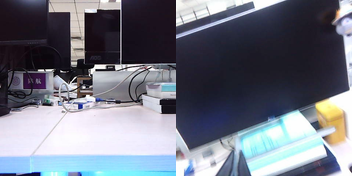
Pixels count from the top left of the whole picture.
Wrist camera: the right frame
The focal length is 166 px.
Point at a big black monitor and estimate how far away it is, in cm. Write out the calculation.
Pixel: (243, 73)
Edges: (232, 19), (267, 119)
Apparent span = √((267 − 232)² + (119 − 19)²) = 106 px
Actual span ≈ 30.3 cm
Distance = focal length × actual span ÷ apparent span = 166 × 30.3 ÷ 106 = 47.5 cm
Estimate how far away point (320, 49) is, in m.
0.464
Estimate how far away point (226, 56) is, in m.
0.419
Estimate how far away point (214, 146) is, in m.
0.728
